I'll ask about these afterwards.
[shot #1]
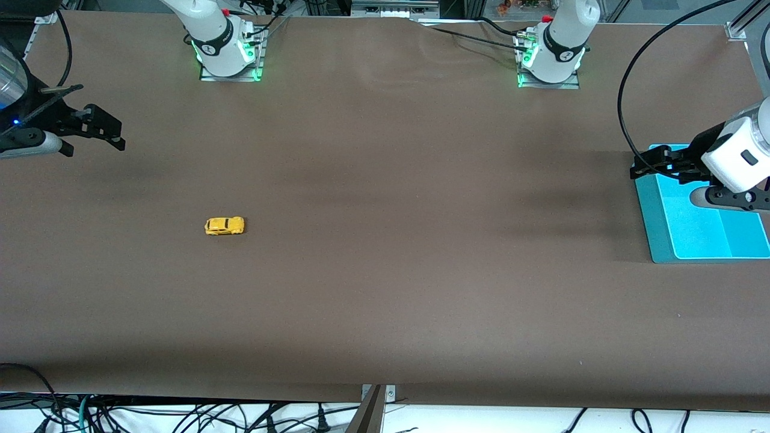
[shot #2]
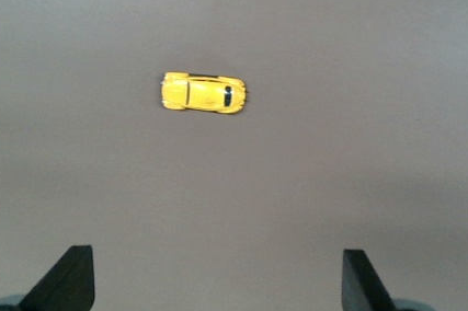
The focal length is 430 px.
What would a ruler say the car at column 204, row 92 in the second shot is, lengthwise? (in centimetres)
about 11 centimeters
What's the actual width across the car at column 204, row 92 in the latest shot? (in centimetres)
about 4 centimeters
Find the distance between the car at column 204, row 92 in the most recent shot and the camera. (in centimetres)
about 53 centimeters
